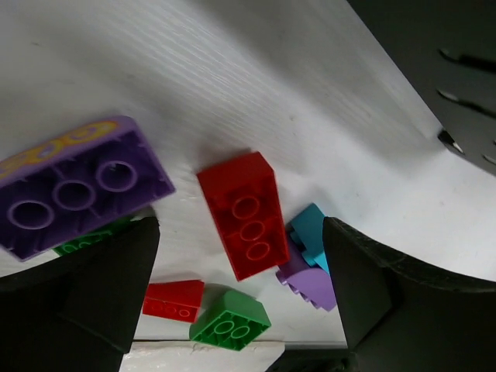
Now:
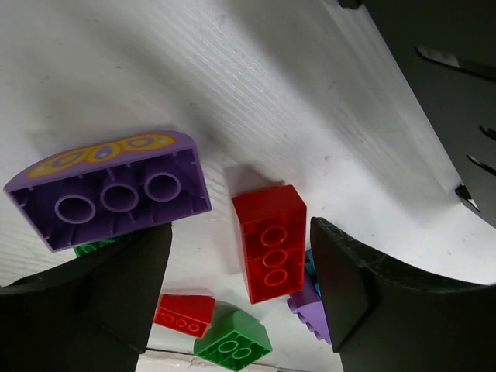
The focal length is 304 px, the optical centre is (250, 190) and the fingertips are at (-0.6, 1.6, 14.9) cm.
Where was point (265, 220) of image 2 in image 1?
[233, 191]
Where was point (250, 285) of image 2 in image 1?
[232, 262]
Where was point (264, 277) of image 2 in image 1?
[245, 251]
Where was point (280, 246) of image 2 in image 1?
[255, 217]
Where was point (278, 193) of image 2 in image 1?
[245, 162]
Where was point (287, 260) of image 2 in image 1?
[267, 231]
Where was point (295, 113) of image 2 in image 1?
[247, 72]
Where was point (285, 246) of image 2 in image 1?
[261, 217]
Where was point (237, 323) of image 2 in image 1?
[229, 303]
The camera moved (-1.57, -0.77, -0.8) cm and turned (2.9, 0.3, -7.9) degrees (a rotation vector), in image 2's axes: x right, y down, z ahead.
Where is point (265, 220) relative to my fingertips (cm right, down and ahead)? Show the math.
Same point in image 1: (233, 191)
Lens distortion: small
Without the rotation = (233, 191) rotated by (-2.9, -0.3, 7.9) degrees = (230, 204)
Parallax in x = 230 - 265 = -35 px
Pixels from centre = 230 - 250 = -20 px
Depth = (focal length * move right - pixels from centre * move ahead) / parallax = (304 * (-1.57) - (-20) * (-0.8)) / (-35) = (-477.28 - 16) / (-35) = -493.28 / (-35) = 14.1 cm
Right of the camera = (x - centre x) * depth / focal length = (265 - 250) * 14.1 / 304 = 0.7 cm
Down from the camera = (y - centre y) * depth / focal length = (220 - 190) * 14.1 / 304 = 1.4 cm
Offset = (right, down, depth) - fingertips = (0.7, 1.4, 14.1) - (-0.6, 1.6, 14.9) = (1.3, -0.2, -0.8) cm
Between the fingers? yes
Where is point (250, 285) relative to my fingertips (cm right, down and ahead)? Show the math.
Same point in image 1: (232, 262)
Lens distortion: small
Without the rotation = (232, 262) rotated by (-2.9, -0.3, 7.9) degrees = (219, 275)
Parallax in x = 219 - 250 = -31 px
Pixels from centre = 219 - 250 = -31 px
Depth = (focal length * move right - pixels from centre * move ahead) / parallax = (304 * (-1.57) - (-31) * (-0.8)) / (-31) = (-477.28 - 24.8) / (-31) = -502.08 / (-31) = 16.2 cm
Right of the camera = (x - centre x) * depth / focal length = (250 - 250) * 16.2 / 304 = 0.0 cm
Down from the camera = (y - centre y) * depth / focal length = (285 - 190) * 16.2 / 304 = 5.1 cm
Offset = (right, down, depth) - fingertips = (0.0, 5.1, 16.2) - (-0.6, 1.6, 14.9) = (0.6, 3.5, 1.3) cm
Between the fingers? no
